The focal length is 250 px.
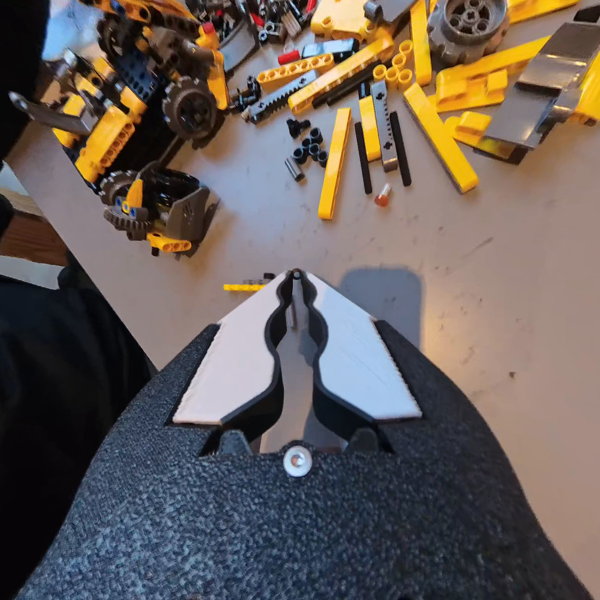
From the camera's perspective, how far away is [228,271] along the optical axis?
0.190 meters

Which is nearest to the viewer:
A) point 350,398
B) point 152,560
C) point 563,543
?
point 152,560

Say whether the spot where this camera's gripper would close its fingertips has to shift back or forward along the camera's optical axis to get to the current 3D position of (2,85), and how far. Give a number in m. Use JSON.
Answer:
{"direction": "forward", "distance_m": 0.118}

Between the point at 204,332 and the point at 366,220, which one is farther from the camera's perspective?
the point at 366,220

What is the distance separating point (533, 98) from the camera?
128mm

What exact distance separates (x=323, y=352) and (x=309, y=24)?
23.6cm

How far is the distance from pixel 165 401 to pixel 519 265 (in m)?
0.167

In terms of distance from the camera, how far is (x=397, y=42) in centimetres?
15.8

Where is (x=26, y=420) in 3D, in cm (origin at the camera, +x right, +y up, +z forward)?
(-26.0, -11.4, 23.9)

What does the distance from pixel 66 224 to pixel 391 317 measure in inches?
13.00

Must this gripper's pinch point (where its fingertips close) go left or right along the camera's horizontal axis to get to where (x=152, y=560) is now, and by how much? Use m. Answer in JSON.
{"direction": "left", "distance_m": 0.023}

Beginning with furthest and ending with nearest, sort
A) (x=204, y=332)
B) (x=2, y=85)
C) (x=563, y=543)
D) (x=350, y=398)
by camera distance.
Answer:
1. (x=2, y=85)
2. (x=563, y=543)
3. (x=204, y=332)
4. (x=350, y=398)

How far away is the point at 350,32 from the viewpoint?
16.2cm

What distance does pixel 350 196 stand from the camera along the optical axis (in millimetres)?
162

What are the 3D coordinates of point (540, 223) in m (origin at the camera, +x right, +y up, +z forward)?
(0.122, 0.039, 0.127)

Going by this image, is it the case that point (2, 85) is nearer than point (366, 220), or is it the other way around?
point (366, 220)

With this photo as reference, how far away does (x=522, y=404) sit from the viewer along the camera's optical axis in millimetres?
125

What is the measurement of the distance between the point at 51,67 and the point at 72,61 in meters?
0.209

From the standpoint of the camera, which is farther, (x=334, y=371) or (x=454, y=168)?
(x=454, y=168)

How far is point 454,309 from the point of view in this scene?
0.138m

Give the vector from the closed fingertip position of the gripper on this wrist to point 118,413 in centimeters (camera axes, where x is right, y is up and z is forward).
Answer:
(-20.9, -14.6, 13.8)

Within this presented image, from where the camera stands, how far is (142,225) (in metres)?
0.168

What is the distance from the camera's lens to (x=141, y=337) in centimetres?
21.6

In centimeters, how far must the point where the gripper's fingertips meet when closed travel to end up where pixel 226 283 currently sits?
6.7

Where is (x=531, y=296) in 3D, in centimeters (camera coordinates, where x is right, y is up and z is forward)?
(11.6, 0.2, 12.7)

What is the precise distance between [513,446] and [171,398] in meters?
0.159

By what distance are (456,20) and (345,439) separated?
208 mm
